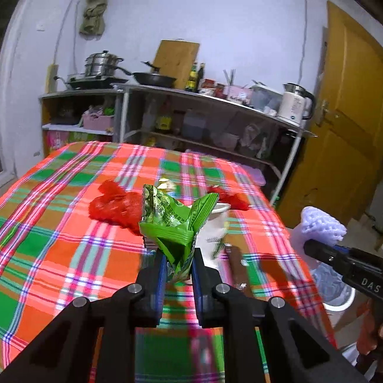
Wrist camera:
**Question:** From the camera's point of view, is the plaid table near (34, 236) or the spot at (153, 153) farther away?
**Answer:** spot at (153, 153)

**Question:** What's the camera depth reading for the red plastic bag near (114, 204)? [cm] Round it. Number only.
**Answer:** 23

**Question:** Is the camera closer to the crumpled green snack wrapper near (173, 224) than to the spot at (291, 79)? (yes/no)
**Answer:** Yes

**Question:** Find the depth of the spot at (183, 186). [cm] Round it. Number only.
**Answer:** 39

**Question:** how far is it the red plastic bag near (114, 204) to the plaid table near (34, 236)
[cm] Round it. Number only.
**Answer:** 13

